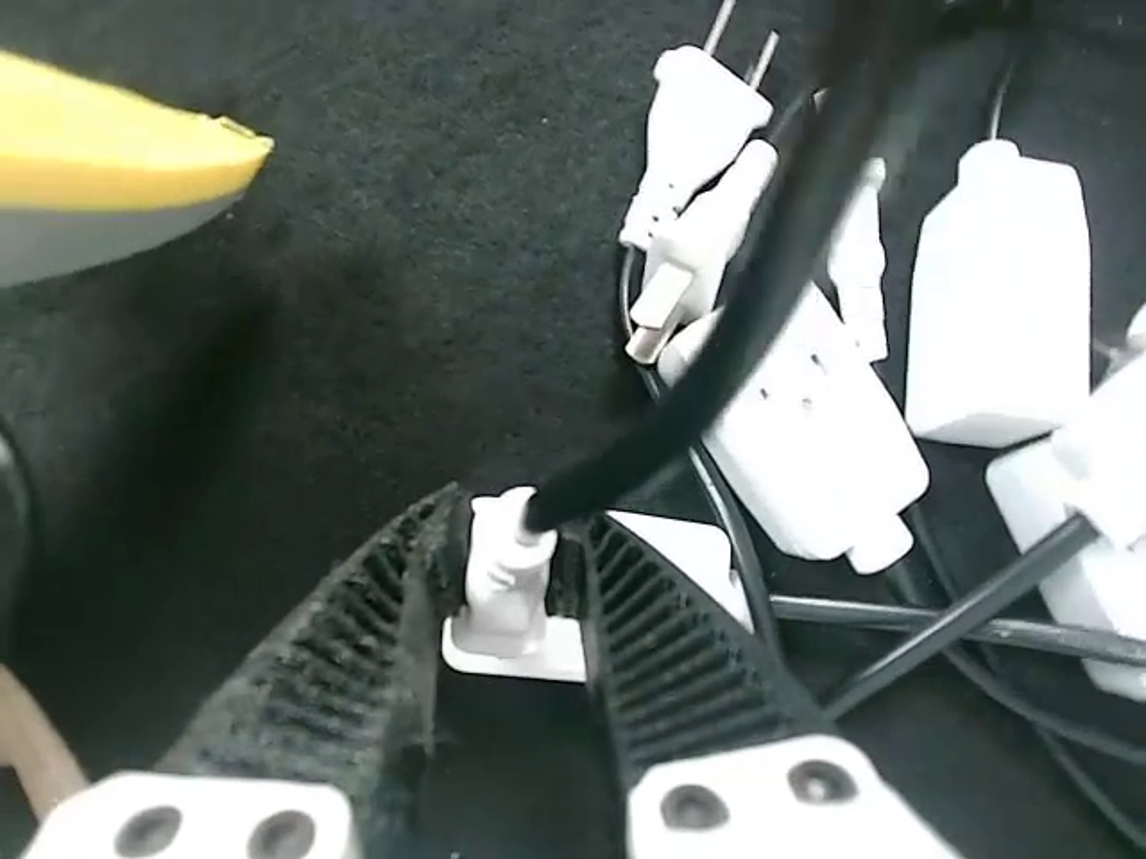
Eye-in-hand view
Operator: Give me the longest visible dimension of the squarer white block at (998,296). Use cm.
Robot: 5.5
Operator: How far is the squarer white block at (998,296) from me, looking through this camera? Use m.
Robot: 0.139
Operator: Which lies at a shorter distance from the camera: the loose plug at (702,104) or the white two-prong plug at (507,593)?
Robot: white two-prong plug
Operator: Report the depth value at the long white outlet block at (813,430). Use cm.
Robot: 14.1
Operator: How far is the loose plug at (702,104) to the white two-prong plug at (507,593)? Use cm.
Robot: 10.1
